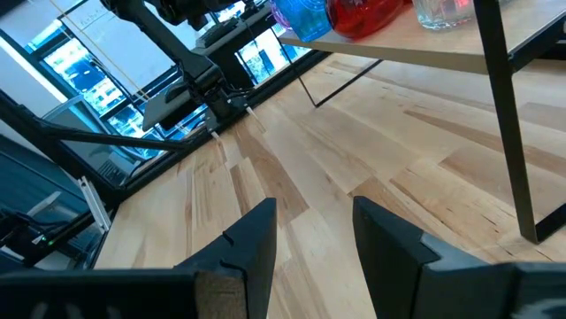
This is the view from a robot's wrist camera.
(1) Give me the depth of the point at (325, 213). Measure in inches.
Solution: 13.1 in
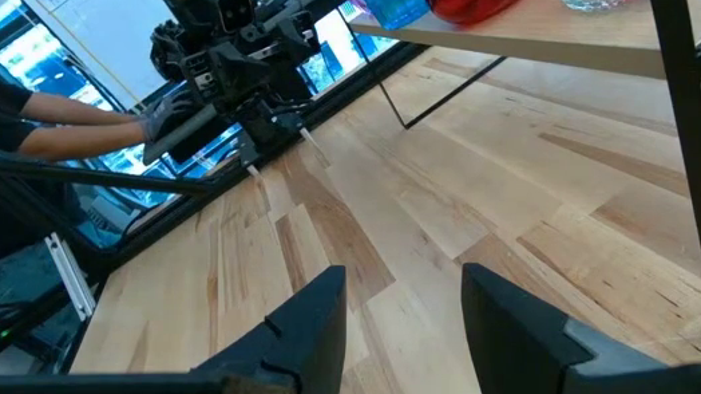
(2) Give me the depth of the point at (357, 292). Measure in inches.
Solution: 14.3 in
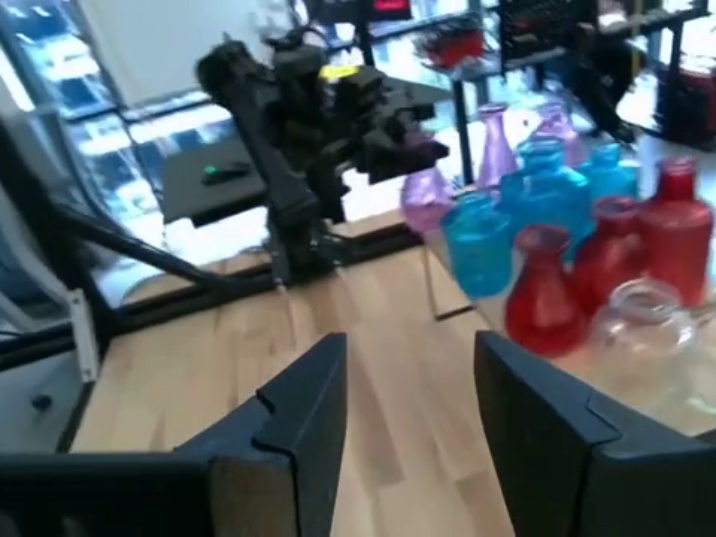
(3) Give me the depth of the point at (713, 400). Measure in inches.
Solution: 13.1 in
